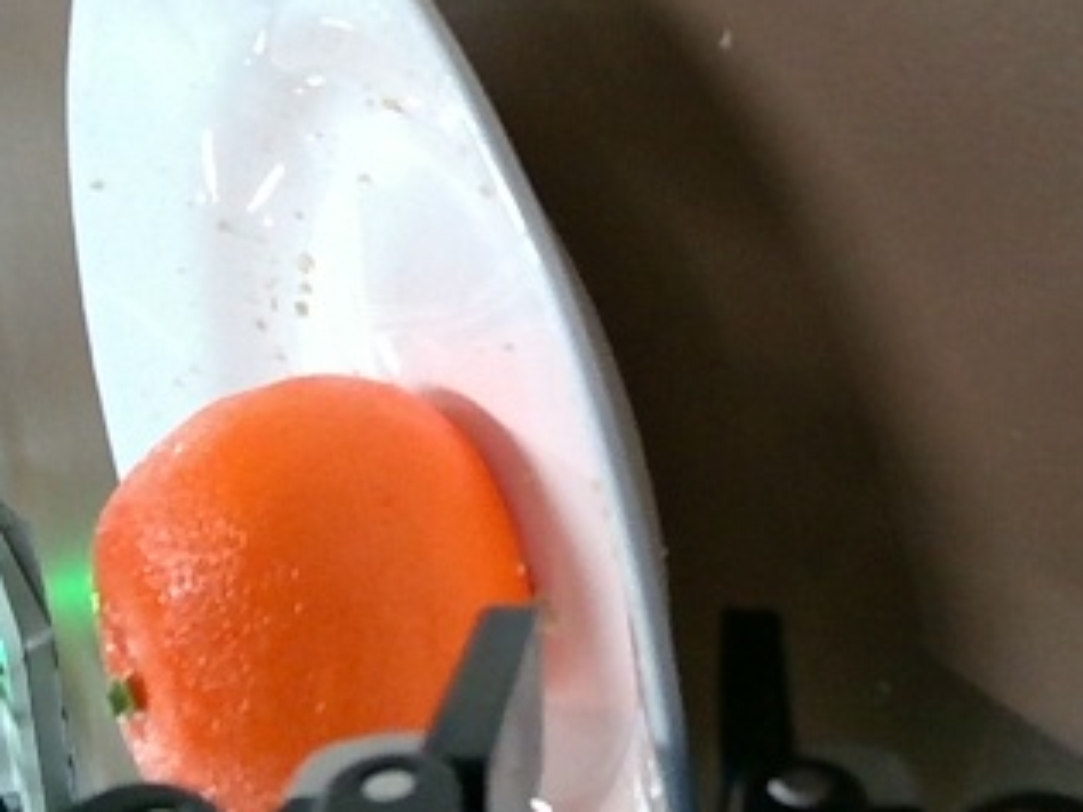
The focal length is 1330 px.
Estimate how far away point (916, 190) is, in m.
0.140
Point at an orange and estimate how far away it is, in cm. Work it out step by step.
Pixel: (303, 556)
Opposite edges: (117, 678), (489, 472)
Size in the image = sqrt((489 - 117)^2 + (678 - 472)^2) = 425 px
True size ≈ 5.9 cm
Distance = focal length * true size / size in the image = 1330 * 5.9 / 425 = 18.5 cm
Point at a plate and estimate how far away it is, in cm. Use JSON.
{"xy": [303, 197], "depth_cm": 24.8}
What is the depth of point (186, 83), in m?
0.246
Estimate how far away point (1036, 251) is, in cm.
12.9
